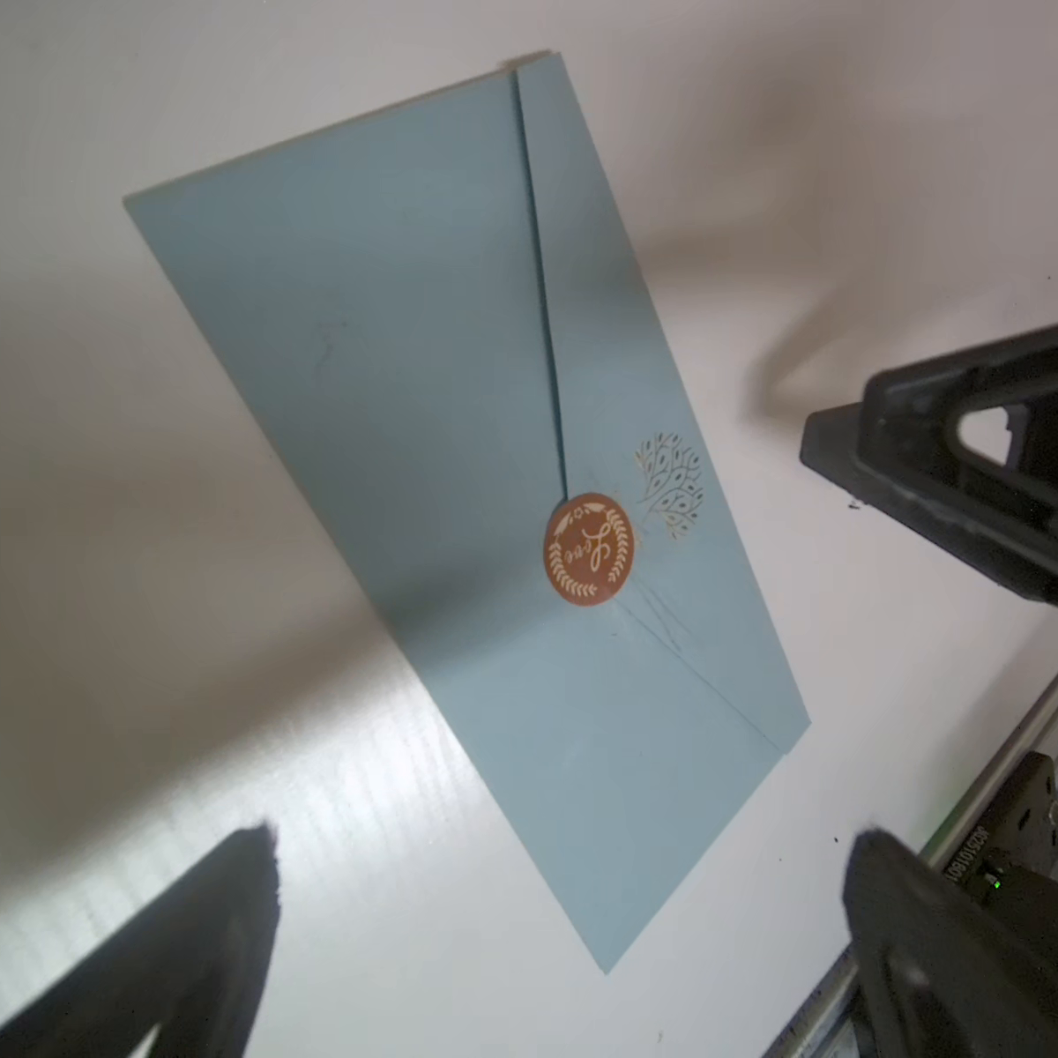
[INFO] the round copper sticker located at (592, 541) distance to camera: 16.8 cm
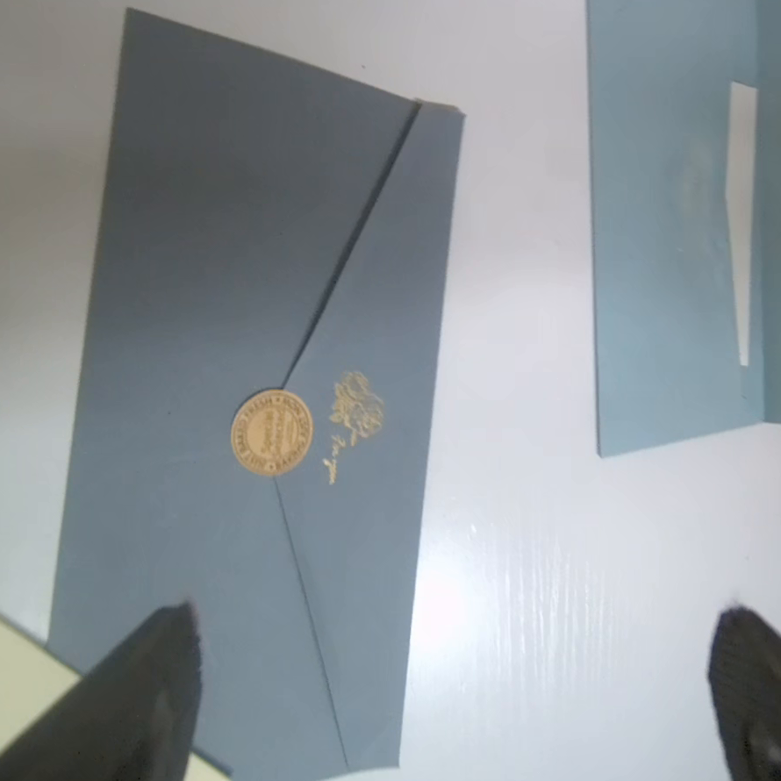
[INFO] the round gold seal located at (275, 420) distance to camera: 18.8 cm
